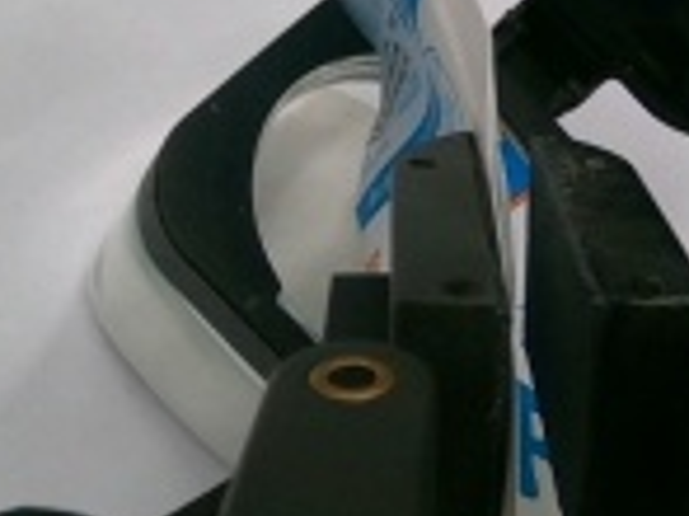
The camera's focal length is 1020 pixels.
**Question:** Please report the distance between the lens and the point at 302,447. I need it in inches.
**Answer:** 2.6 in.

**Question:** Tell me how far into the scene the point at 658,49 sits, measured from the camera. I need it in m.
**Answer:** 0.185 m.

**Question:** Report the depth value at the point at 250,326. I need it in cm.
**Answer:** 16.3 cm.

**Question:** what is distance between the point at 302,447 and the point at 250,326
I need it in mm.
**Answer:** 97 mm.

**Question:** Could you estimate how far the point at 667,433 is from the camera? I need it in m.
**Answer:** 0.082 m.

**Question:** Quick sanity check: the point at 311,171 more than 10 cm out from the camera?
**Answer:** Yes.

